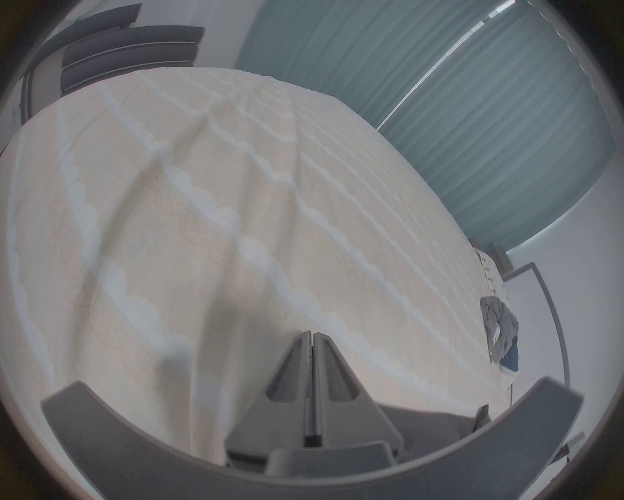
**From where this photo was taken, how far away is the point at x=180, y=175, in inches? Reply in plain English.**
About 4.1 inches from the camera.

**From where this photo was taken, how far away is the point at x=447, y=178, in inches? Reply in plain English.**
About 41.8 inches from the camera.

**From where this photo was taken, how far away is the point at x=266, y=288, in inches? Reply in plain English.**
About 4.0 inches from the camera.

**From where this photo was taken, how far away is the point at x=317, y=251, in inches? Reply in plain English.**
About 5.6 inches from the camera.

**From where this photo was taken, how far away is the point at x=193, y=136, in inches? Reply in plain English.**
About 4.9 inches from the camera.

**From where this photo was taken, how far away is the point at x=256, y=213, in inches? Reply in plain English.**
About 4.9 inches from the camera.

**i need the depth for the point at x=458, y=318
In inches, please. Reply in plain English.**
Roughly 10.0 inches.

**Tell me how far it is between the point at x=266, y=288 and the point at x=256, y=213. In inches, please. Reply in plain English.**
They're about 2.3 inches apart.

